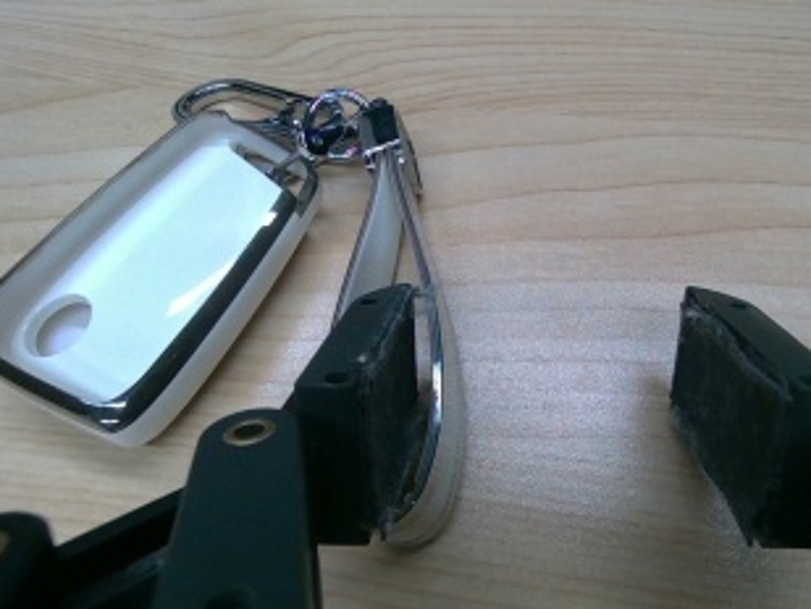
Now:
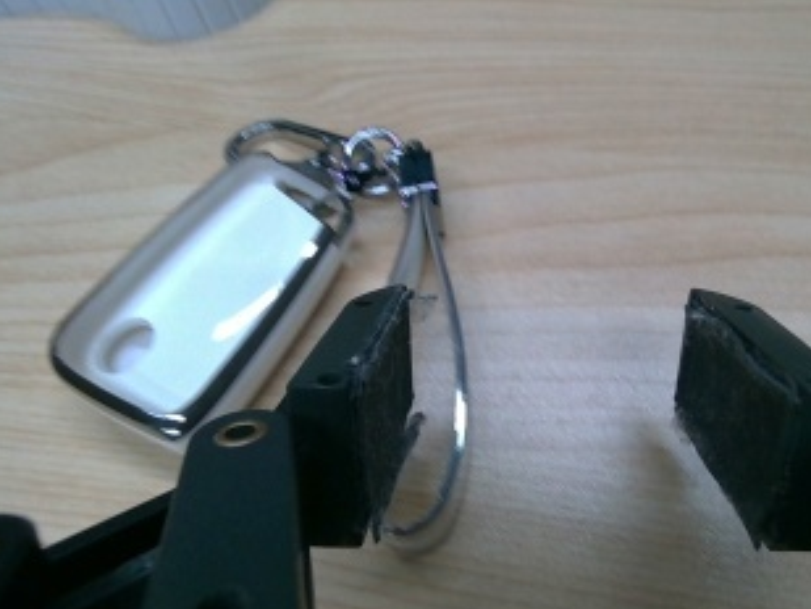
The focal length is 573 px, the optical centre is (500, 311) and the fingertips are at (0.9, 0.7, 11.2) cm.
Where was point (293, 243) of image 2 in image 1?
[253, 212]
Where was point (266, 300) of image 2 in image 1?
[222, 274]
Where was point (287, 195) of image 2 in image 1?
[244, 159]
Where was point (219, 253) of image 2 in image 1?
[168, 222]
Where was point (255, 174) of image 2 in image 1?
[209, 135]
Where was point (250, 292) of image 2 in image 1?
[206, 266]
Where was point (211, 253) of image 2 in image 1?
[159, 222]
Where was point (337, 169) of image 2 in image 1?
[299, 129]
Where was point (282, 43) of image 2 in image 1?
out of view
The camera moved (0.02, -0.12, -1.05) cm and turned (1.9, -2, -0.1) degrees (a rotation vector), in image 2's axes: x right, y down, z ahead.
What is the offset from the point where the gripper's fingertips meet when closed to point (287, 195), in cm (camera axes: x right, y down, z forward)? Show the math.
Match in image 1: (244, 159)
Lens distortion: small
Without the rotation = (244, 159) rotated by (-1.9, 2, 0.1) degrees = (270, 181)
Disparity in x = 270 - 287 = -17 px
Pixels from centre = 270 - 500 = -230 px
Depth = (focal length * move right - pixels from centre * move ahead) / disparity = (573 * 0.02 - (-230) * (-1.05)) / (-17) = (11.46 - 241.5) / (-17) = -230.04 / (-17) = 13.5 cm
Right of the camera = (x - centre x) * depth / focal length = (287 - 500) * 13.5 / 573 = -5.0 cm
Down from the camera = (y - centre y) * depth / focal length = (195 - 311) * 13.5 / 573 = -2.7 cm
From the fingertips = (right, down, depth) - fingertips = (-5.0, -2.7, 13.5) - (0.9, 0.7, 11.2) = (-5.9, -3.4, 2.3) cm
Between the fingers? no
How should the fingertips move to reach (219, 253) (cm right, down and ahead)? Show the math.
Match in image 1: (168, 222)
Lens distortion: small
Without the rotation = (168, 222) rotated by (-1.9, 2, 0.1) degrees = (196, 242)
Disparity in x = 196 - 219 = -23 px
Pixels from centre = 196 - 500 = -304 px
Depth = (focal length * move right - pixels from centre * move ahead) / disparity = (573 * 0.02 - (-304) * (-1.05)) / (-23) = (11.46 - 319.2) / (-23) = -307.74 / (-23) = 13.4 cm
Right of the camera = (x - centre x) * depth / focal length = (219 - 500) * 13.4 / 573 = -6.6 cm
Down from the camera = (y - centre y) * depth / focal length = (253 - 311) * 13.4 / 573 = -1.4 cm
From the fingertips = (right, down, depth) - fingertips = (-6.6, -1.4, 13.4) - (0.9, 0.7, 11.2) = (-7.5, -2.1, 2.2) cm
Between the fingers? no
